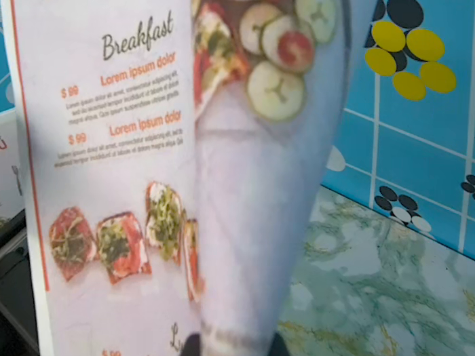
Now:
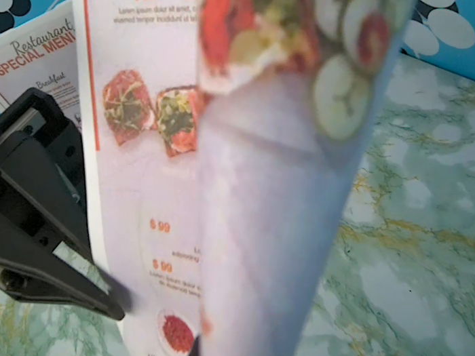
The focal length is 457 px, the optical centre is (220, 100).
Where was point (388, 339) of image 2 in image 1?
out of view
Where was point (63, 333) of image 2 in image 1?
out of view
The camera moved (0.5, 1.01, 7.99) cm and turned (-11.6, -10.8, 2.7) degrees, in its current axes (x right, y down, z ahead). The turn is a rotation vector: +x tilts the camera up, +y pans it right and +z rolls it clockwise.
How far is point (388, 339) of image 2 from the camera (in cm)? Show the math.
Match in image 1: out of view, so can't triangulate
Depth ≈ 42.5 cm
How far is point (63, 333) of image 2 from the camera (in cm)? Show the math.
Match in image 1: out of view, so can't triangulate
Depth ≈ 60.7 cm
